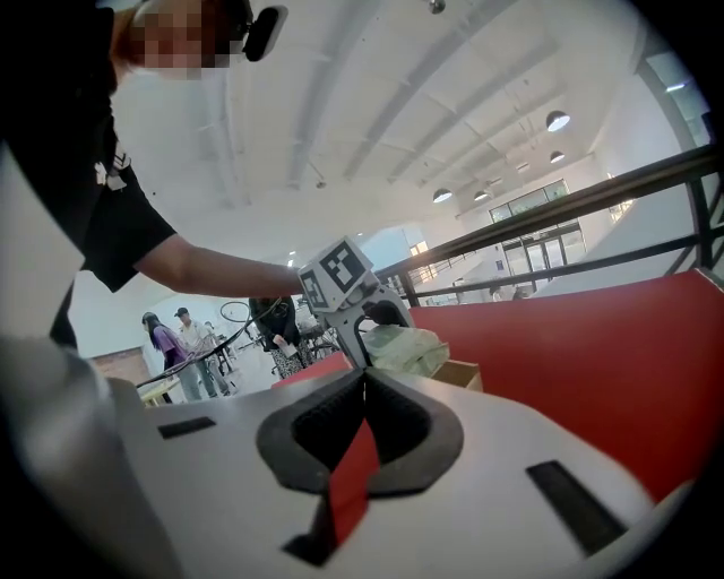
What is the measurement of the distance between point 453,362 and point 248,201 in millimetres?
4255

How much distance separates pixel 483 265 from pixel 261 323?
7481mm

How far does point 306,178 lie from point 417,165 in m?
3.218

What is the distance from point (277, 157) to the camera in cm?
253.1

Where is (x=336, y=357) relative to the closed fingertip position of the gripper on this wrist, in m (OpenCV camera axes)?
(-0.109, 0.260, 0.587)

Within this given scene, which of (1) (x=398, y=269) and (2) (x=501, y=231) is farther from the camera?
(1) (x=398, y=269)

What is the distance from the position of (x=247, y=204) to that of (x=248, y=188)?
44.1 cm

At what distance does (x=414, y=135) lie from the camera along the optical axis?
10.361ft

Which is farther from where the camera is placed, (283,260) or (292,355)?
(283,260)

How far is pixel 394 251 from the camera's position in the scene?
581.2 cm

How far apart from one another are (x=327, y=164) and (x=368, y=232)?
2066 millimetres

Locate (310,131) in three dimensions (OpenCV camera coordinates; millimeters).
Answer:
(-891, -2578, 2218)

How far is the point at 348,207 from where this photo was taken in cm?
438.3

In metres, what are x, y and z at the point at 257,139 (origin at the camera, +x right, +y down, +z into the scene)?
(-1.670, -2.290, 1.926)

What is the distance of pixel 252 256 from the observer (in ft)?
10.720

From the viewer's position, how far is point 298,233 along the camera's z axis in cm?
375.6

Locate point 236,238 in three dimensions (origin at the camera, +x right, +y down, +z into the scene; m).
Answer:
(-2.714, -1.010, 3.097)

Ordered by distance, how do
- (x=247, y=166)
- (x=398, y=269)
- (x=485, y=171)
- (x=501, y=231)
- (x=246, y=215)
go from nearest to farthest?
(x=501, y=231) → (x=398, y=269) → (x=247, y=166) → (x=246, y=215) → (x=485, y=171)

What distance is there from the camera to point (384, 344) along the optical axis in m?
0.251

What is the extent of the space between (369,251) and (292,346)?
14.235 feet

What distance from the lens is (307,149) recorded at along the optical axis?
2.576 metres

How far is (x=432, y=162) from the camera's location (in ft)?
13.921

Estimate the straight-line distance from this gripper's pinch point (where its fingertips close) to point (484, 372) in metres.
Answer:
0.352

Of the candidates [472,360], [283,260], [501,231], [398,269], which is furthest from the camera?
[283,260]

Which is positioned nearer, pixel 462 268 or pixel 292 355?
pixel 292 355

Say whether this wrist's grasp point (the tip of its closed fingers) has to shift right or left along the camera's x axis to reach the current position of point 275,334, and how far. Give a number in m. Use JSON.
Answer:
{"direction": "left", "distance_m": 0.838}

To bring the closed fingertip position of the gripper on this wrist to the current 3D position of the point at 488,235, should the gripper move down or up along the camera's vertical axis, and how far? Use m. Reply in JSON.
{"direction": "up", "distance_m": 0.251}
